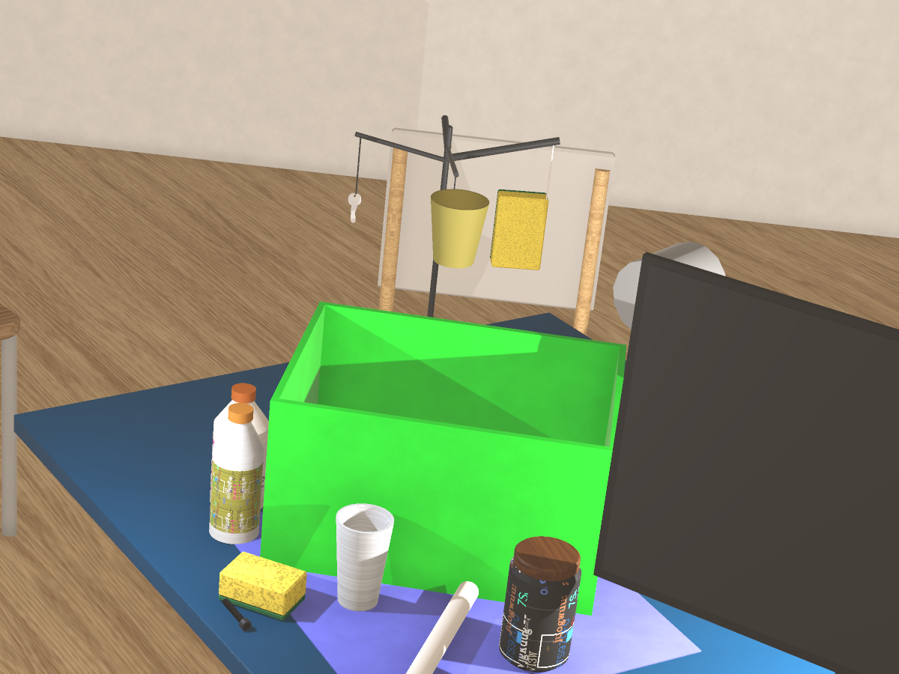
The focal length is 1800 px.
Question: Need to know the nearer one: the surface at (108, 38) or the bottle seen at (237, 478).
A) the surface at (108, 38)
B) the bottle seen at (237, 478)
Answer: B) the bottle seen at (237, 478)

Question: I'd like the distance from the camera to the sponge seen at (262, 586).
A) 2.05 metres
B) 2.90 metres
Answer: A) 2.05 metres

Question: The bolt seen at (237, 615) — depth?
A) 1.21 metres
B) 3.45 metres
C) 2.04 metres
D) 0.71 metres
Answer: C) 2.04 metres

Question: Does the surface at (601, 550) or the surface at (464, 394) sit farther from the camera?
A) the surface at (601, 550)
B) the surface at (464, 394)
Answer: B) the surface at (464, 394)

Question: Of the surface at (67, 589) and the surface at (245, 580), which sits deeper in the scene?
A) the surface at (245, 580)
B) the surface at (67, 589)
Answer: B) the surface at (67, 589)

